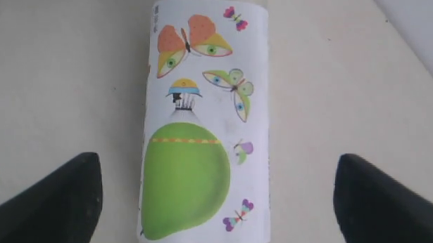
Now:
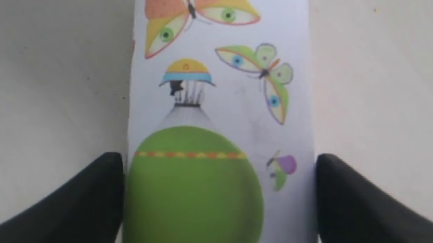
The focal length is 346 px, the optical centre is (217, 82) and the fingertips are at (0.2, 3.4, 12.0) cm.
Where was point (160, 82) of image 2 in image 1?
[167, 94]
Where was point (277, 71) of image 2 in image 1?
[242, 87]
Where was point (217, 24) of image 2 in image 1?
[204, 56]
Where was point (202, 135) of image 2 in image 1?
[192, 128]
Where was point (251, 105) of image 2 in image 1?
[227, 109]
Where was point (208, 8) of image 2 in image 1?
[198, 45]
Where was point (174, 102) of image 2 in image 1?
[175, 107]
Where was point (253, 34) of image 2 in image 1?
[227, 62]
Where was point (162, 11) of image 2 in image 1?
[169, 47]
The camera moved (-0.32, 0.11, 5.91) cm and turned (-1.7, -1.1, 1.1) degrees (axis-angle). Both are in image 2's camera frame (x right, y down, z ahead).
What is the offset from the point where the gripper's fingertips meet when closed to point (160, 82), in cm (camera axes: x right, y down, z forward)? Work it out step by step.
In image 1: (167, 94)
Lens distortion: small
Without the rotation = (167, 94) rotated by (1.7, 1.1, -1.1) degrees = (174, 85)
Parallax in x = 174 - 160 = 14 px
Pixels from centre = 174 - 217 = -43 px
Depth = (focal length * move right - pixels from centre * move ahead) / parallax = (346 * (-0.32) - (-43) * 5.91) / 14 = (-110.72 - (-254.13)) / 14 = 143.41 / 14 = 10.2 cm
Right of the camera = (x - centre x) * depth / focal length = (160 - 217) * 10.2 / 346 = -1.7 cm
Down from the camera = (y - centre y) * depth / focal length = (82 - 82) * 10.2 / 346 = 0.0 cm
From the fingertips = (right, down, depth) - fingertips = (-1.7, 0.0, 10.2) - (0.2, 3.4, 12.0) = (-1.9, -3.4, -1.8) cm
Between the fingers? no
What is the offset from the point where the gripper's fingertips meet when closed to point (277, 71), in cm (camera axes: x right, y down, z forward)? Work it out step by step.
In image 1: (242, 87)
Lens distortion: small
Without the rotation = (242, 87) rotated by (1.7, 1.1, -1.1) degrees = (249, 76)
Parallax in x = 249 - 277 = -28 px
Pixels from centre = 249 - 217 = 32 px
Depth = (focal length * move right - pixels from centre * move ahead) / parallax = (346 * (-0.32) - 32 * 5.91) / (-28) = (-110.72 - 189.12) / (-28) = -299.84 / (-28) = 10.7 cm
Right of the camera = (x - centre x) * depth / focal length = (277 - 217) * 10.7 / 346 = 1.9 cm
Down from the camera = (y - centre y) * depth / focal length = (71 - 82) * 10.7 / 346 = -0.3 cm
From the fingertips = (right, down, depth) - fingertips = (1.9, -0.3, 10.7) - (0.2, 3.4, 12.0) = (1.7, -3.7, -1.3) cm
Between the fingers? no
